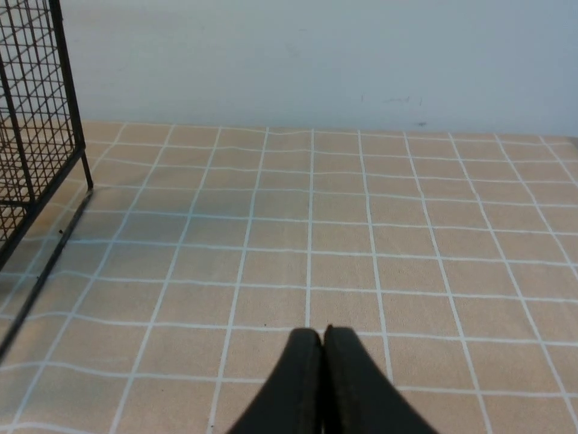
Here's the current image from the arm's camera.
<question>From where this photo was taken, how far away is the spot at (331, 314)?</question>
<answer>about 13.6 in</answer>
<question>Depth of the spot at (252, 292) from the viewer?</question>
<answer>about 14.4 in</answer>
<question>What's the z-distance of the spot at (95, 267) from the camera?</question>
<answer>about 15.3 in</answer>
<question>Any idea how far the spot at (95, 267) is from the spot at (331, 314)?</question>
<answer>about 6.7 in</answer>
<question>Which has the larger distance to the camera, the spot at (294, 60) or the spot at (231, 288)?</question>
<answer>the spot at (294, 60)</answer>
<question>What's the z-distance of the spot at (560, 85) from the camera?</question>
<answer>about 22.0 in</answer>
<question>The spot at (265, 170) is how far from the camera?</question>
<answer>about 20.0 in</answer>
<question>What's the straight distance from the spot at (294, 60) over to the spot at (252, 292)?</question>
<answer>about 11.2 in</answer>
